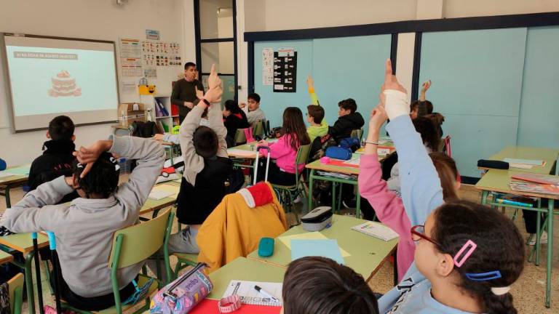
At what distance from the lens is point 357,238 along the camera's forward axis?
2043 mm

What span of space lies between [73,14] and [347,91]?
444 cm

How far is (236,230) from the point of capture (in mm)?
2033

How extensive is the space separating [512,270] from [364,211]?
3248mm

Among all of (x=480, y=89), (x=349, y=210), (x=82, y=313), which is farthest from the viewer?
(x=480, y=89)

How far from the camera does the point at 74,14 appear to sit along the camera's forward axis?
614cm

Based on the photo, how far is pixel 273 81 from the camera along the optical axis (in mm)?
7289

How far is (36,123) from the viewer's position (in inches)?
230

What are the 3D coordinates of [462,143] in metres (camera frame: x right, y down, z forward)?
(2.63, -0.19, 5.72)

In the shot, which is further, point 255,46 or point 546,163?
point 255,46

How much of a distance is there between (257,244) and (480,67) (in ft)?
15.4

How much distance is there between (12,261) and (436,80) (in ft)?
17.8

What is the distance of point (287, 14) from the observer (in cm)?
739

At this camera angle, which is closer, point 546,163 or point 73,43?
point 546,163

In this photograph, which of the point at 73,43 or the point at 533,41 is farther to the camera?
the point at 73,43

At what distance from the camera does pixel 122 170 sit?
6.30m

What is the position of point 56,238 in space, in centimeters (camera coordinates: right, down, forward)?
(-104, 38, 186)

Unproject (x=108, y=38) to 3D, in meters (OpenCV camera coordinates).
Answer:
(-2.86, -1.99, 6.65)

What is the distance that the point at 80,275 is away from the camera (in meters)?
1.88

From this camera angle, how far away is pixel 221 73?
350 inches

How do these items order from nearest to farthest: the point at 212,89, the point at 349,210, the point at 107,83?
the point at 212,89 → the point at 349,210 → the point at 107,83

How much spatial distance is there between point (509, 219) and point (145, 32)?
7366mm

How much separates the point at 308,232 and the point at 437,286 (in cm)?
110
